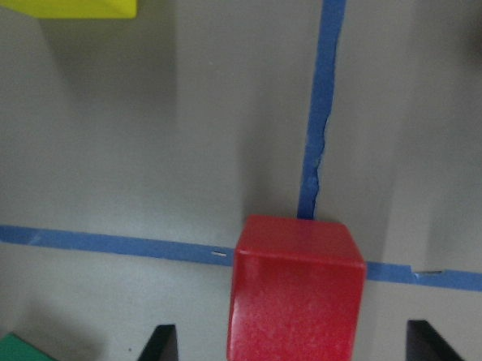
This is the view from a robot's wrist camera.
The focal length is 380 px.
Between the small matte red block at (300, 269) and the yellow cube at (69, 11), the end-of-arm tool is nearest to the small matte red block.
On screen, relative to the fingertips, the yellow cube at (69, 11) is higher.
